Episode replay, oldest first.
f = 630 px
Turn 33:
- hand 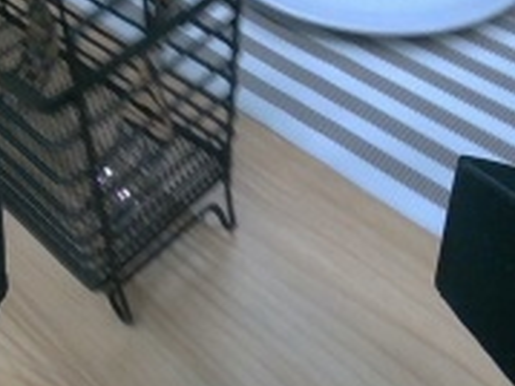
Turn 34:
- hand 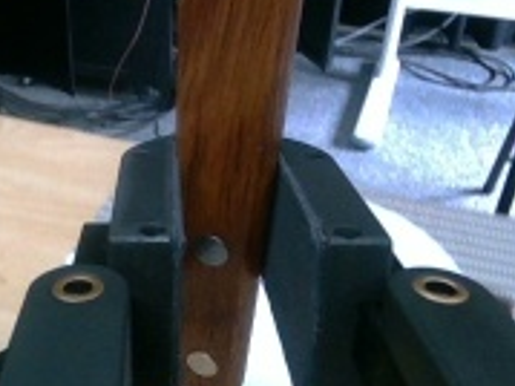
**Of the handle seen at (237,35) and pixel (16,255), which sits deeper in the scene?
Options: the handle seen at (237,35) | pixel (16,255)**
pixel (16,255)

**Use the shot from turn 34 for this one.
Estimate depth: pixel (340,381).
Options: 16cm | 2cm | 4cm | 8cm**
8cm

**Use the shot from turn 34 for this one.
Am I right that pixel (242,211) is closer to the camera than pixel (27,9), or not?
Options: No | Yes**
Yes

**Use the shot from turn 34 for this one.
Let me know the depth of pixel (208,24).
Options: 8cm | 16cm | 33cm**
8cm

